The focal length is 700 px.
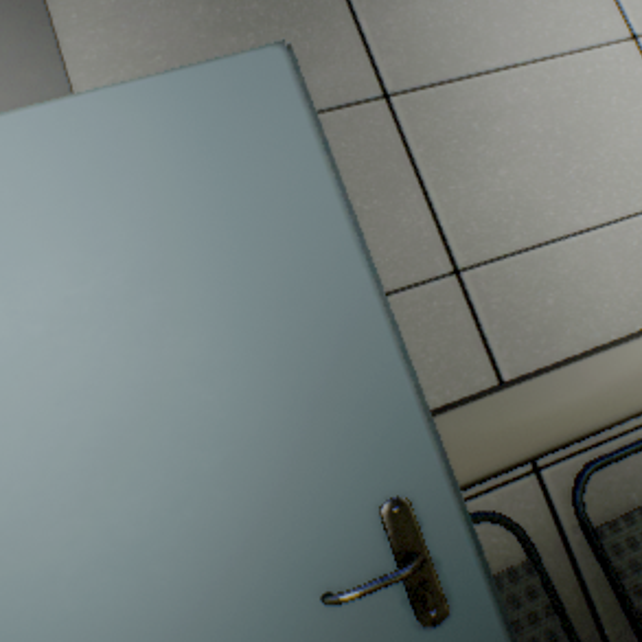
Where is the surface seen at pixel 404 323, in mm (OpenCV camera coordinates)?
(190, -5, 1695)

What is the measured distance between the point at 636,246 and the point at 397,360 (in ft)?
2.83

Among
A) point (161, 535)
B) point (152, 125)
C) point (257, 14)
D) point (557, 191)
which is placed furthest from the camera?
point (557, 191)

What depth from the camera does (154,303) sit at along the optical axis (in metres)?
1.36

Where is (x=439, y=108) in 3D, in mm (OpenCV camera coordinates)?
(306, -566, 1816)

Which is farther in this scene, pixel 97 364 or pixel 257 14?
pixel 257 14

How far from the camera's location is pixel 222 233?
1.40 m

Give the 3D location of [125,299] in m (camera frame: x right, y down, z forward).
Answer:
(-0.39, -0.05, 1.35)

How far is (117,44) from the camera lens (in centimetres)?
161

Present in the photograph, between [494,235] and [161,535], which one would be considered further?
[494,235]

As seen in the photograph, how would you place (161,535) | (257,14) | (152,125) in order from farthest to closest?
(257,14), (152,125), (161,535)

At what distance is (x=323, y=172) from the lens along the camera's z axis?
146 centimetres

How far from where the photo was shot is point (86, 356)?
52.2 inches

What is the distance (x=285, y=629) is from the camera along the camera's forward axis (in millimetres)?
1337

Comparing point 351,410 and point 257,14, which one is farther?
point 257,14

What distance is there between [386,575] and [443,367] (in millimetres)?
548

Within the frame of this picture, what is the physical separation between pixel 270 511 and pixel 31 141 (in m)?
0.87

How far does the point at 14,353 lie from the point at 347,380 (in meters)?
0.64

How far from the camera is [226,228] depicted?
1407 mm

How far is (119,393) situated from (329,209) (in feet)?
1.83

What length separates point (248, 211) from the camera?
1.42m

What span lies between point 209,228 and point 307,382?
0.36 m

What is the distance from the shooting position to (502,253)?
179 cm
